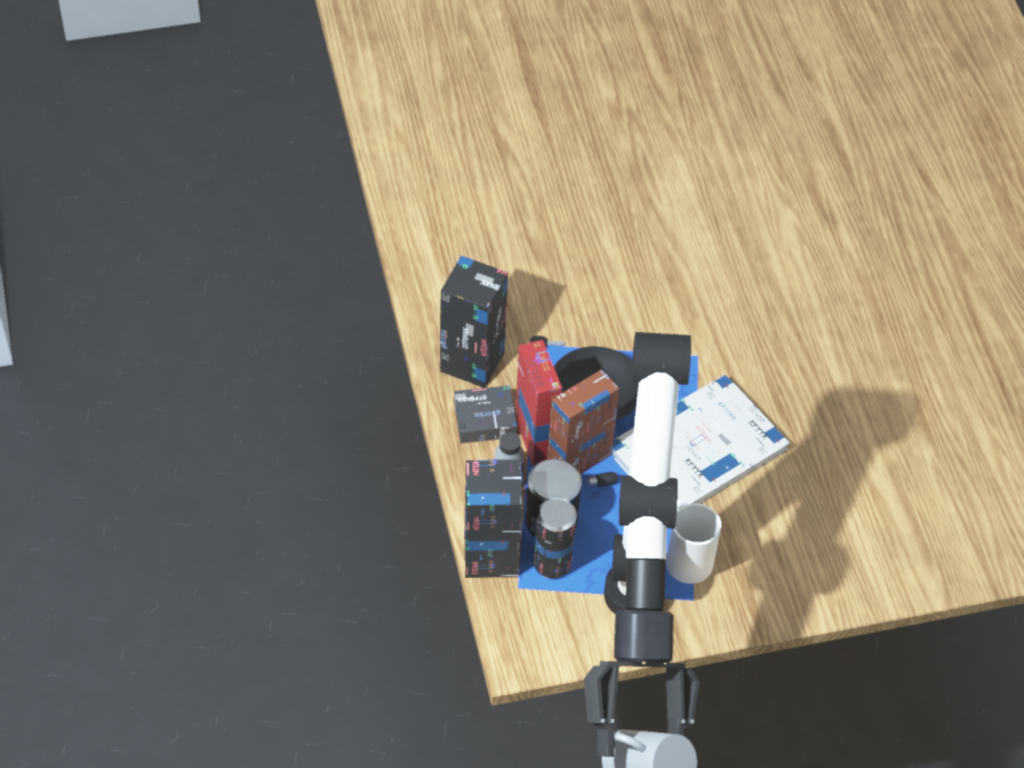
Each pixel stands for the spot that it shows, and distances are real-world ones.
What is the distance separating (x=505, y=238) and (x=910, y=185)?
658 mm

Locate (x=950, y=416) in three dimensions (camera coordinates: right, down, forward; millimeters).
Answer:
(647, 48, 3246)

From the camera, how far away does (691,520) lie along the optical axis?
304.8 centimetres

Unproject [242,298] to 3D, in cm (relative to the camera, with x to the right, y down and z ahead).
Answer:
(-51.3, -16.3, 418.5)

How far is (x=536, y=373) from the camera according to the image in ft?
9.978

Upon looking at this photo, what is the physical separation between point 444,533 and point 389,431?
241 millimetres

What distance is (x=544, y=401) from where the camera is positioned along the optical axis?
3044 mm

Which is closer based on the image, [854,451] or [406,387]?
[854,451]

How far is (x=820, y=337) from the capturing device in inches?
130.87

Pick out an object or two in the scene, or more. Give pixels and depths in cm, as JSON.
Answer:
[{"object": "mug", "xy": [650, 751], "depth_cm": 265.3}, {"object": "can", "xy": [554, 538], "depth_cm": 296.8}]

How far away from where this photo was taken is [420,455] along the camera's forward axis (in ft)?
13.084

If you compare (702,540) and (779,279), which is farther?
(779,279)

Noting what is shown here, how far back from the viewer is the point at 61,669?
12.179 ft

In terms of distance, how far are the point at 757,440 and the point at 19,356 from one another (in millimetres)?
1565

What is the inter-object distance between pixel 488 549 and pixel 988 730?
3.754 feet

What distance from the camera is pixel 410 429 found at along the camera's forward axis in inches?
158.29

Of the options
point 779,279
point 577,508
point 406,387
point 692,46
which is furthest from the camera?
point 406,387

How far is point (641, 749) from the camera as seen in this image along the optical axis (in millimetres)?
2658
